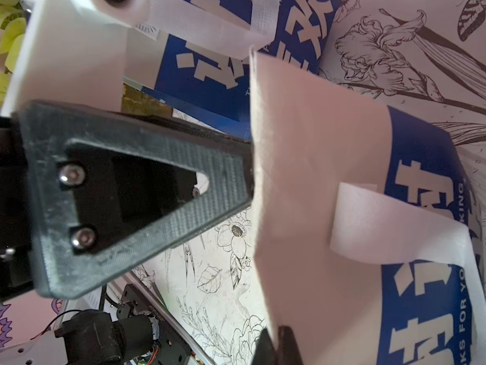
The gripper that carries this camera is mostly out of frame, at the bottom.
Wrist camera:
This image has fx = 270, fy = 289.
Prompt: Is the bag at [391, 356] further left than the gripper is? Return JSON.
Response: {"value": false}

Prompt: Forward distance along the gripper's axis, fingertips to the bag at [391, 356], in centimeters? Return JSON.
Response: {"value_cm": 2.8}

